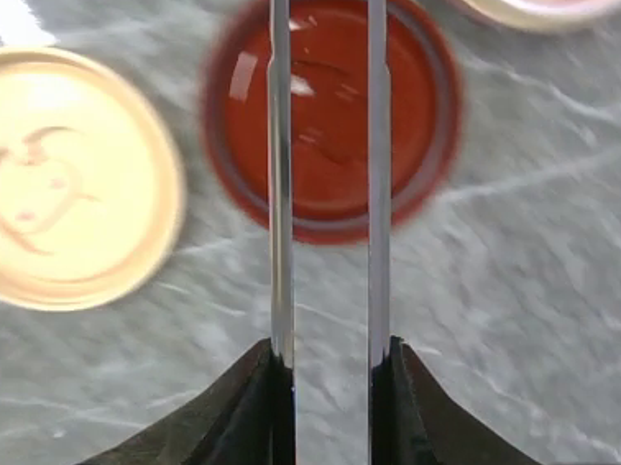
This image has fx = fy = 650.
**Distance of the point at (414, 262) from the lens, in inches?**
Close to 12.9in.

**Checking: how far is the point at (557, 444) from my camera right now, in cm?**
Roughly 36.3cm from the viewpoint.

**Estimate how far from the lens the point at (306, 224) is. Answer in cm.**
Roughly 31.2cm.

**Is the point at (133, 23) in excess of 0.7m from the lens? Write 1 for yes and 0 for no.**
0

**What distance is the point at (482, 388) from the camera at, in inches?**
The point at (482, 388) sits about 13.8in away.

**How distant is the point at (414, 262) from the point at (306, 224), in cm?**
approx 6.0cm

